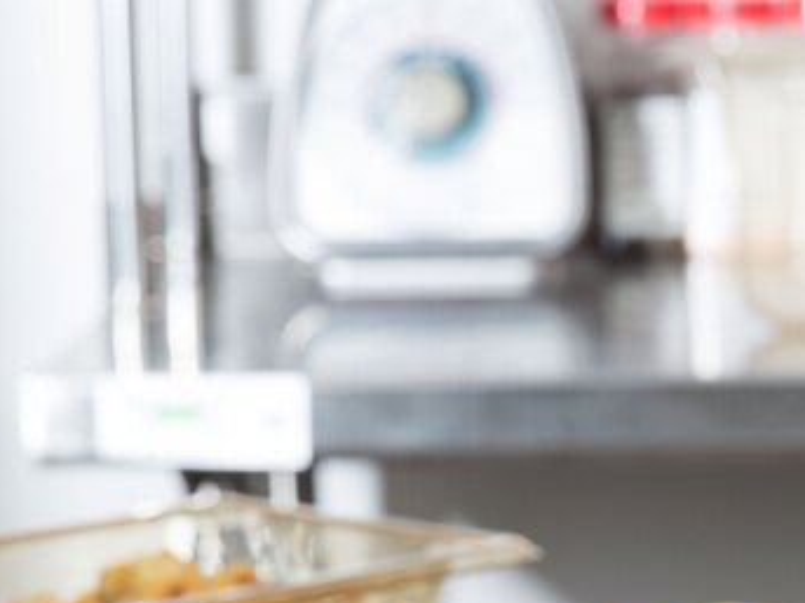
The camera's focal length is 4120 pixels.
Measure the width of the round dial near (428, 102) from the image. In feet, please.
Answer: 0.2 ft
